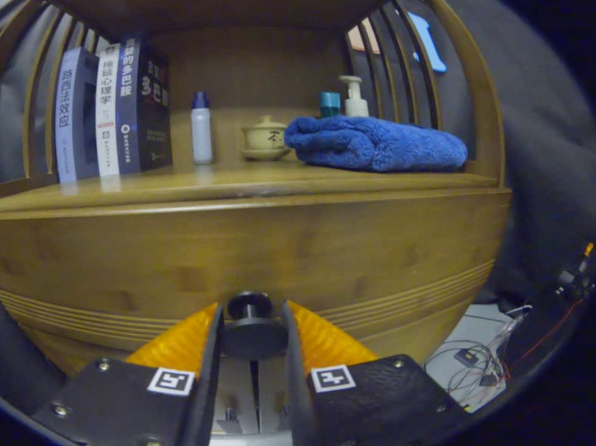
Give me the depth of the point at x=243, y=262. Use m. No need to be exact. 0.13 m
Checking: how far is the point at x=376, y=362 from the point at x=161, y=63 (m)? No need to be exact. 0.53 m
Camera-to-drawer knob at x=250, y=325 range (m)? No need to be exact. 0.11 m
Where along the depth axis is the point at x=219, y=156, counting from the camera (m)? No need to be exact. 0.45 m
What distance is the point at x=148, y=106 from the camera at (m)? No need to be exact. 0.28 m
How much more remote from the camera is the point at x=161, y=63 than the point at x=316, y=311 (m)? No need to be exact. 0.15 m
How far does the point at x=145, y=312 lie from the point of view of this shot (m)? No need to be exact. 0.13 m
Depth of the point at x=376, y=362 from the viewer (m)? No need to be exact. 0.07 m
